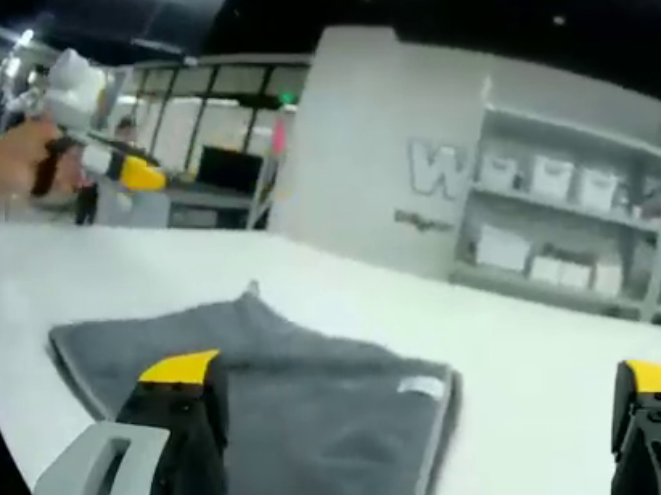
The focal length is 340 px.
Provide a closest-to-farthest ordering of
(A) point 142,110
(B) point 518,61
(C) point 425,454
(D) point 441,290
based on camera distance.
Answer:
(C) point 425,454
(D) point 441,290
(B) point 518,61
(A) point 142,110

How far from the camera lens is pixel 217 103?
15.023ft

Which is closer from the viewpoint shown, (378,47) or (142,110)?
(378,47)

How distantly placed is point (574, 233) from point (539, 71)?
1.620 m

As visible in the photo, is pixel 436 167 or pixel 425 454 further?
pixel 436 167

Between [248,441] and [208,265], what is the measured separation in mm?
541

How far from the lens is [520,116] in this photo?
2.051 metres

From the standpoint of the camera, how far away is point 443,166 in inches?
114.98

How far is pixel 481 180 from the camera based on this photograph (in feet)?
7.714

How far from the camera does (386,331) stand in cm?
58.0

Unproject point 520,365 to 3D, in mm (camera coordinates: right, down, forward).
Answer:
(304, 210, 485)

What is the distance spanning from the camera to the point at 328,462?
0.766ft

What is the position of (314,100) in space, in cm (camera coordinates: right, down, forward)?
(-21.6, -149.5, 329.5)

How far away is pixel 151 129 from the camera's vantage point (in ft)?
16.717

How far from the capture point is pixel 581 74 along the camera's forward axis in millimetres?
2309

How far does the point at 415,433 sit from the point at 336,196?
3059mm

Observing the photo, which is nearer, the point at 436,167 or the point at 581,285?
the point at 581,285

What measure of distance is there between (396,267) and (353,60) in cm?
214.9

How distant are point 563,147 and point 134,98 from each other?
6805 millimetres

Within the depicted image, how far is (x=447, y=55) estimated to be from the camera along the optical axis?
279.2 centimetres

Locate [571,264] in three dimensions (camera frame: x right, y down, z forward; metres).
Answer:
(1.848, 0.182, 2.174)

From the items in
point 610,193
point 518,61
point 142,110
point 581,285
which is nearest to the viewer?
point 610,193

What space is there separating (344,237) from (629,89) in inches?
130.07
